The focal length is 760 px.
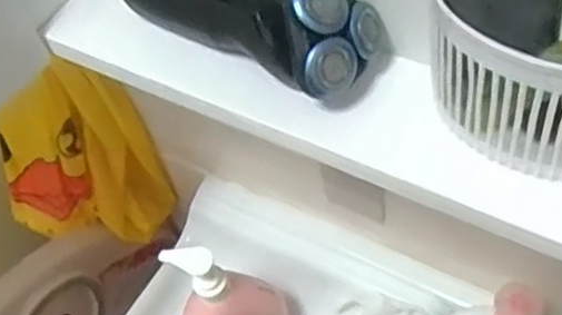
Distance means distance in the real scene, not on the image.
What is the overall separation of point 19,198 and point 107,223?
10.2 centimetres

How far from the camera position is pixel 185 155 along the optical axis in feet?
2.775

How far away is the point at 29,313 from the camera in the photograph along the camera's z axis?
74.0 centimetres

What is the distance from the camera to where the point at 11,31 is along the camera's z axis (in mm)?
443

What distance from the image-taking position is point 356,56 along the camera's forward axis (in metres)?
0.377

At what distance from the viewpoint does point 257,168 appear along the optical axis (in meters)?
0.727

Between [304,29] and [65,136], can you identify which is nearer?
[304,29]

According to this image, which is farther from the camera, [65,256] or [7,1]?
[65,256]

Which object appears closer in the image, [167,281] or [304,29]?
[304,29]

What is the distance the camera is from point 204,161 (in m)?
0.851

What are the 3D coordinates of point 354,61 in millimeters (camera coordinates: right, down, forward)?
(36, -47, 377)

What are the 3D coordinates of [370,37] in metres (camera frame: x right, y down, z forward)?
(0.045, -0.060, 0.384)

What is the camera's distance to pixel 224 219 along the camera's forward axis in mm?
745

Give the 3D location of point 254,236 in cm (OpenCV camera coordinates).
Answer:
(-2.6, 7.8, 74.3)

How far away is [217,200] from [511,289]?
0.323 meters

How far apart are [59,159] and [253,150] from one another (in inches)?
7.32

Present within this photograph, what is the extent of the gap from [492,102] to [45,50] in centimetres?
26.8

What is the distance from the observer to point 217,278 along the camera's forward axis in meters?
0.578

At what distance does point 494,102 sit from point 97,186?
0.502 meters

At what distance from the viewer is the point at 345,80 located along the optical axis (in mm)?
375

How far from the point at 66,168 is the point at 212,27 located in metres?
0.379

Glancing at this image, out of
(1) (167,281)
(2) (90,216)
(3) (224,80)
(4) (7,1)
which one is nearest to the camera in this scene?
(4) (7,1)

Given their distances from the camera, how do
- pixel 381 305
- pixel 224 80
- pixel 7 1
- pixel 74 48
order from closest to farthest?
pixel 7 1 → pixel 74 48 → pixel 224 80 → pixel 381 305
